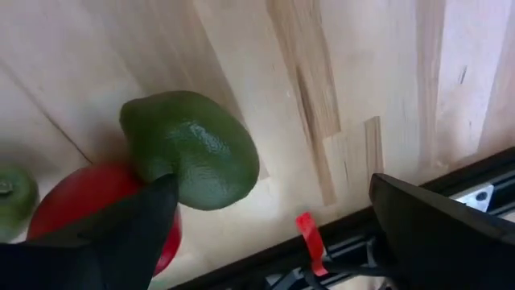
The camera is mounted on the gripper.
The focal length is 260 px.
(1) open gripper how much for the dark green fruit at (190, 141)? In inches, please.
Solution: 2.2 in
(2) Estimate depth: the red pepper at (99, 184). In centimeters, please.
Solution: 12.6 cm
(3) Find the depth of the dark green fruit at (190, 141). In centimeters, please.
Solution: 11.9 cm
